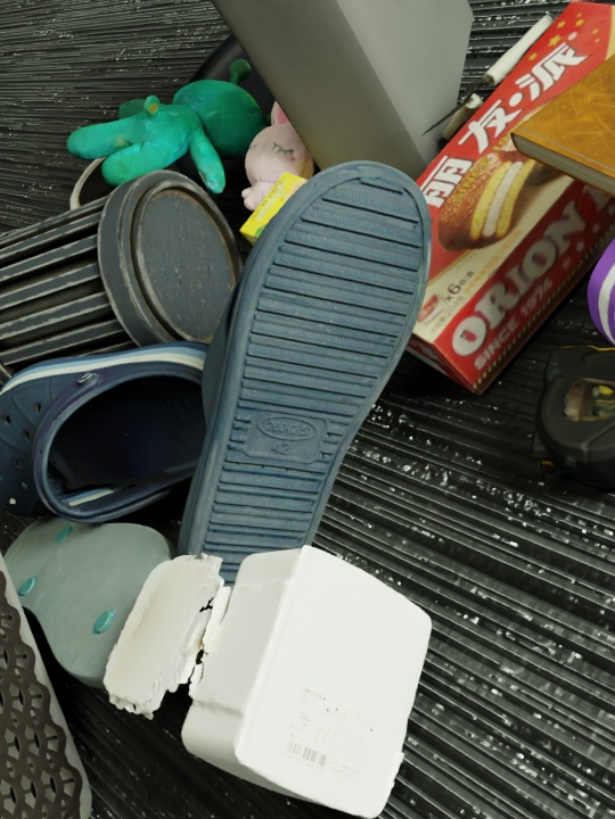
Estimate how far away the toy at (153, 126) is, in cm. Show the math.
Endpoints: (67, 142), (251, 70)
True size ≈ 15.7 cm
Size in the image = √((251 - 67)² + (142 - 70)²) = 198 px
Focal length ≈ 1050 px
Depth = focal length × true size / size in the image = 1050 × 15.7 / 198 = 83.3 cm
